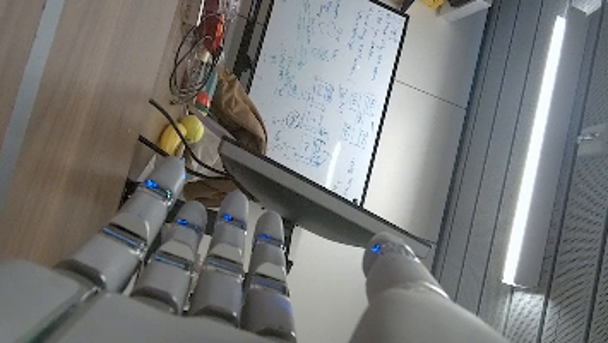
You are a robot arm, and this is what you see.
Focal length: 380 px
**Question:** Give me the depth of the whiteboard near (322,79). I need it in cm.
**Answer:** Approximately 213.3 centimetres

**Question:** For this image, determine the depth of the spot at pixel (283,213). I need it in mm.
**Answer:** Approximately 645 millimetres

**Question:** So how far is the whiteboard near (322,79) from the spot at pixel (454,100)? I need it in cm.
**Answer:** Approximately 108.7 centimetres

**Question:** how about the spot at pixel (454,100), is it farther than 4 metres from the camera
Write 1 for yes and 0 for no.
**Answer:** 0

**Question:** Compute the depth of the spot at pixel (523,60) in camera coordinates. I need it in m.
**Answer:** Approximately 2.331 metres

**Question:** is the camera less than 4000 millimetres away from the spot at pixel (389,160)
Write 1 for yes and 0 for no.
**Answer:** 1

